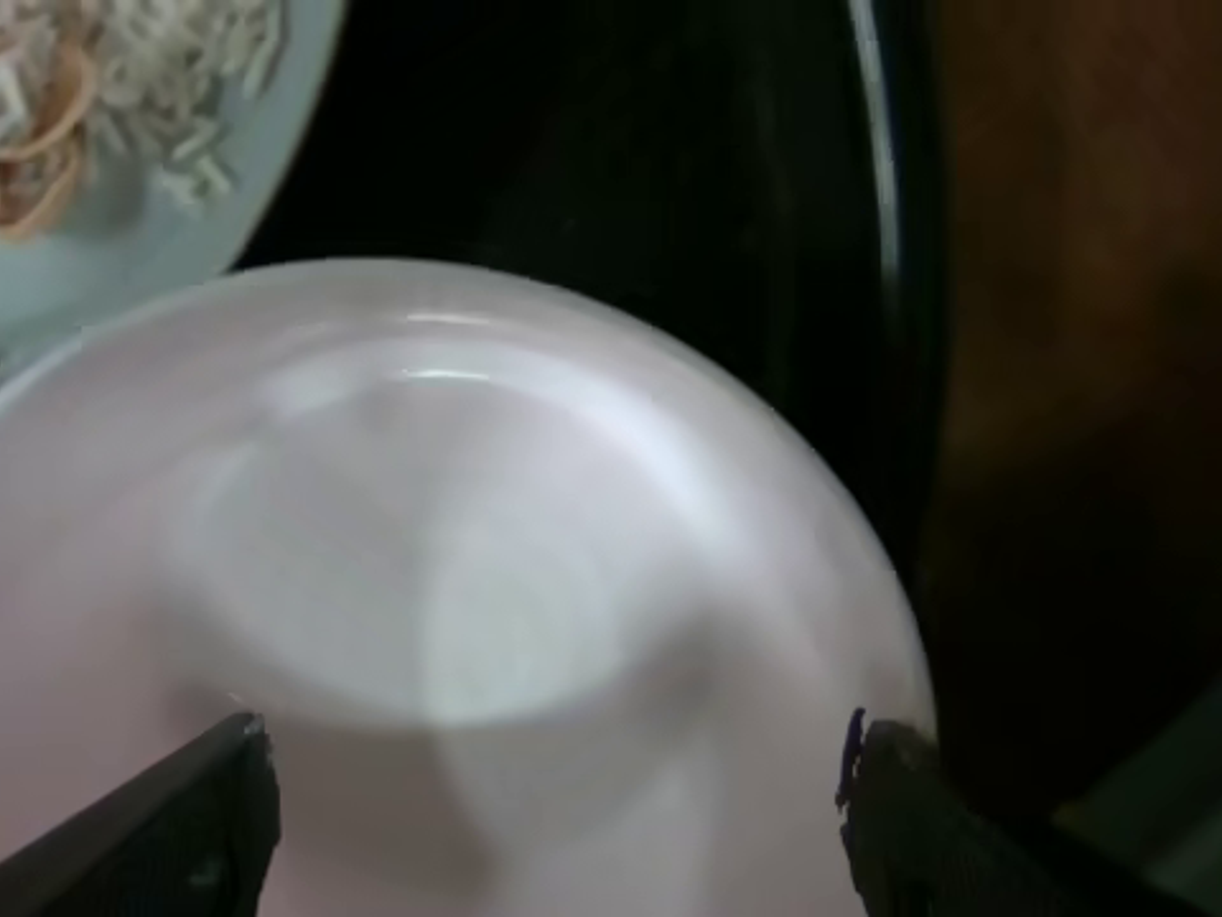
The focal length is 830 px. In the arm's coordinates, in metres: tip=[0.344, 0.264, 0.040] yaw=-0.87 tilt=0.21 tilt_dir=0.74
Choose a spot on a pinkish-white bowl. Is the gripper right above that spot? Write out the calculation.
Pinkish-white bowl: pixel (395, 587)
Spot straight below the gripper: (565, 622)
Error right in the image ≈ -0.027 m
Error up in the image ≈ 0.006 m
Image right, in the arm's axes = (cos(yaw), sin(yaw)) = (cos(-0.87), sin(-0.87)) = (0.645, -0.764)
Image up, in the arm's axes = (-sin(yaw), cos(yaw)) = (0.764, 0.645)
Move = error right × image right + error up × image up = -0.027 × (0.645, -0.764) + 0.006 × (0.764, 0.645) = (-0.013, 0.024) m
Goal = tip + move = (0.344, 0.264) + (-0.013, 0.024) = (0.331, 0.288) m
Length of the move = √((-0.013)² + 0.024²) = 0.027 m
Lined up (within 0.02 m)? 0.027 ≥ 0.02, so no
